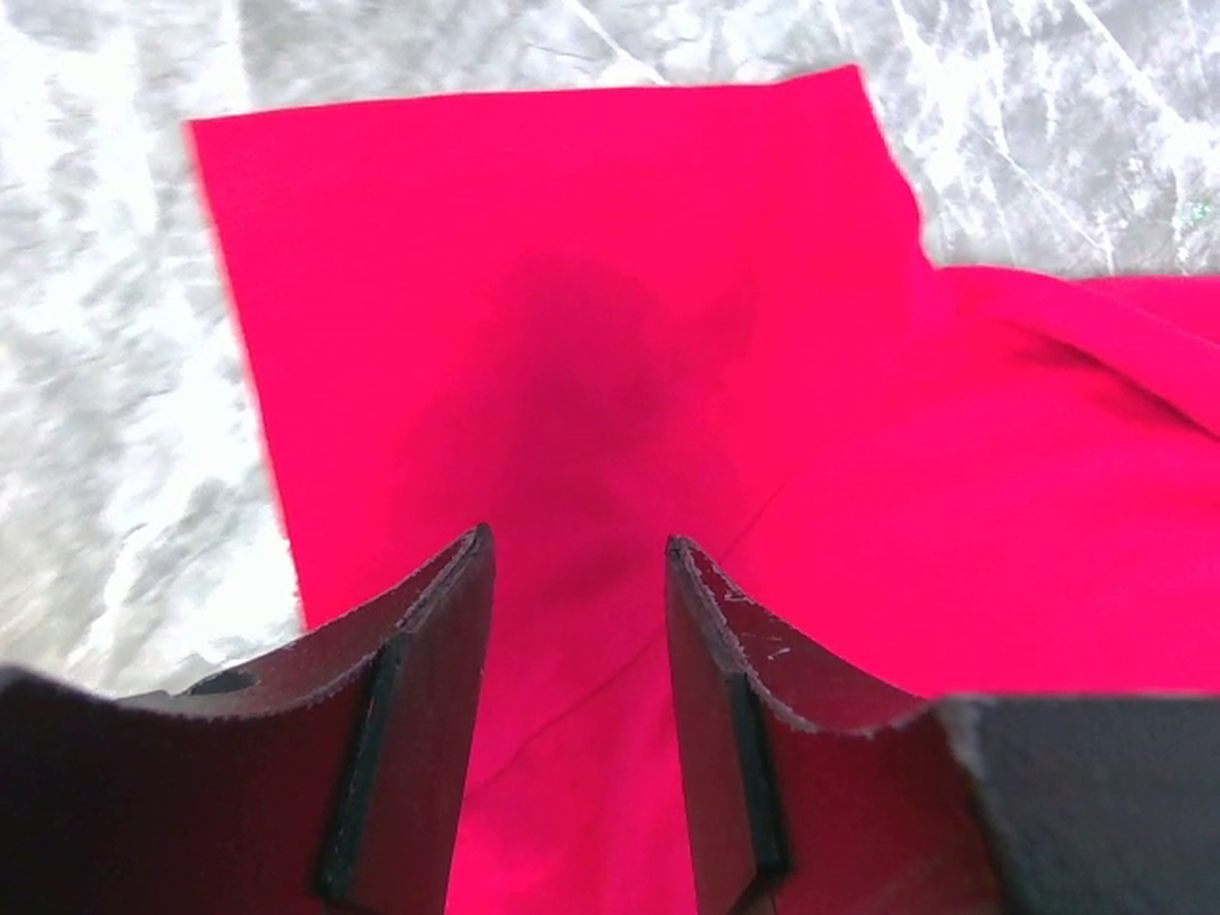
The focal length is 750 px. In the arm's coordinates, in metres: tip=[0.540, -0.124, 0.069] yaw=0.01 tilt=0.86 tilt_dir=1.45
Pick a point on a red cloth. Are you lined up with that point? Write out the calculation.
Red cloth: at (607, 323)
Spot straight below the gripper: (559, 523)
Gap right in the image ≈ 0.012 m
Gap up in the image ≈ 0.053 m
Image right, in the arm's axes = (cos(yaw), sin(yaw)) = (cos(0.01), sin(0.01)) = (1.000, 0.010)
Image up, in the arm's axes = (-sin(yaw), cos(yaw)) = (-0.010, 1.000)
Move = gap right × image right + gap up × image up = 0.012 × (1.000, 0.010) + 0.053 × (-0.010, 1.000) = (0.011, 0.053) m
Goal = tip + move = (0.540, -0.124) + (0.011, 0.053) = (0.551, -0.071) m
Distance to move = √(0.011² + 0.053²) = 0.054 m
Lined up (within 0.02 m)? 0.054 ≥ 0.02, so no
